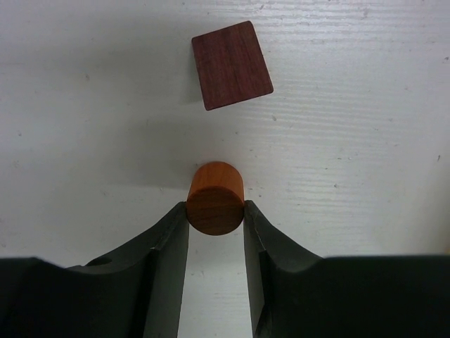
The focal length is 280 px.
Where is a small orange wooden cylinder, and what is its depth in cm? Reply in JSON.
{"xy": [215, 196], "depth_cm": 13.3}
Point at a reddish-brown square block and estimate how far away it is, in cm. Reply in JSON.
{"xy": [232, 65], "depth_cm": 12.0}
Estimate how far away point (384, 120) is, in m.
0.15
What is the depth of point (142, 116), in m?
0.14
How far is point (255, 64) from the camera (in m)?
0.12
